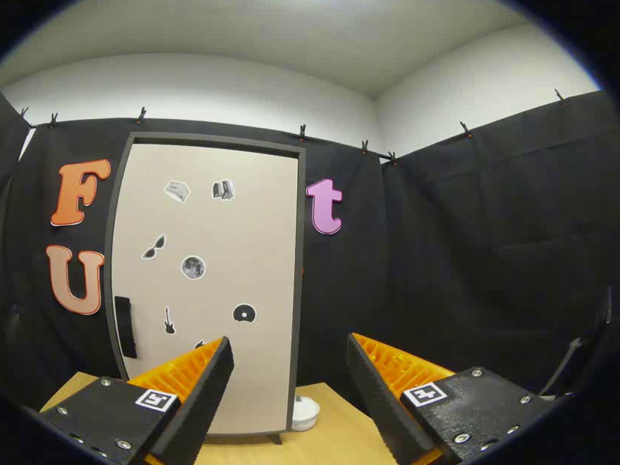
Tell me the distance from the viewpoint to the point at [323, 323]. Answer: 1.193 m
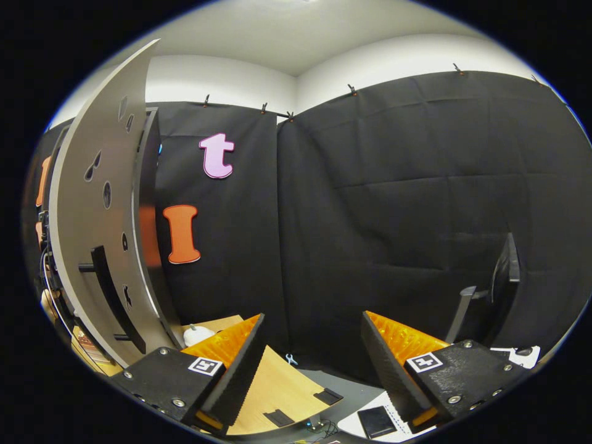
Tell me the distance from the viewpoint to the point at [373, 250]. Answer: 0.734 m
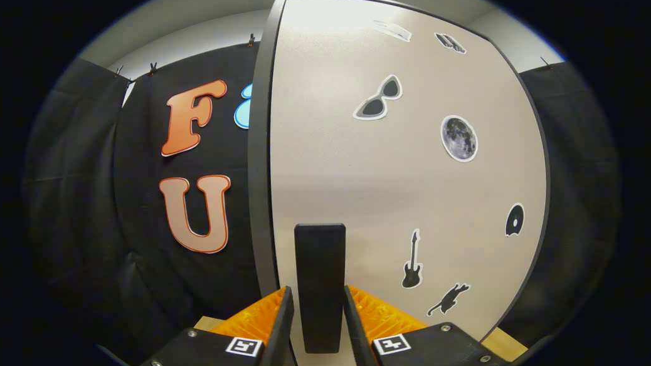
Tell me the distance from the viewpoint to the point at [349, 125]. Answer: 0.158 m
